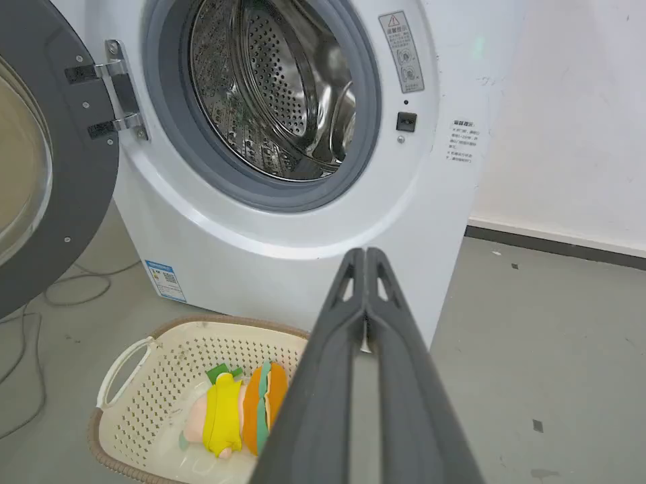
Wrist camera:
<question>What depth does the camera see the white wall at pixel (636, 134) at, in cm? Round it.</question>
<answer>The white wall at pixel (636, 134) lies at roughly 67cm from the camera.</answer>
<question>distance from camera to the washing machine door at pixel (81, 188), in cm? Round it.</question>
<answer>The distance between the lens and the washing machine door at pixel (81, 188) is 49cm.</answer>
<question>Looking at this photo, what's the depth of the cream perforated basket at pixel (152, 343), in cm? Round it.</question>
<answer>Along the camera's viewing axis, the cream perforated basket at pixel (152, 343) is 55cm out.</answer>
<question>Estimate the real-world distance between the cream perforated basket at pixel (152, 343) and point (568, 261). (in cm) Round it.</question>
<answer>A straight line from the cream perforated basket at pixel (152, 343) to point (568, 261) would be 105cm long.</answer>
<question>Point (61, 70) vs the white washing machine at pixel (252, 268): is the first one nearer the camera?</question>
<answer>Yes</answer>
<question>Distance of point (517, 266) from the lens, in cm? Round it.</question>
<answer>From where the picture was taken, point (517, 266) is about 88cm away.</answer>
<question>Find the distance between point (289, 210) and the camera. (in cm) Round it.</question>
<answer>The camera is separated from point (289, 210) by 53cm.</answer>
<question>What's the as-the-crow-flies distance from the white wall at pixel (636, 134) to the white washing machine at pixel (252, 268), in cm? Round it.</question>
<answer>The segment joining the white wall at pixel (636, 134) and the white washing machine at pixel (252, 268) has a length of 91cm.</answer>
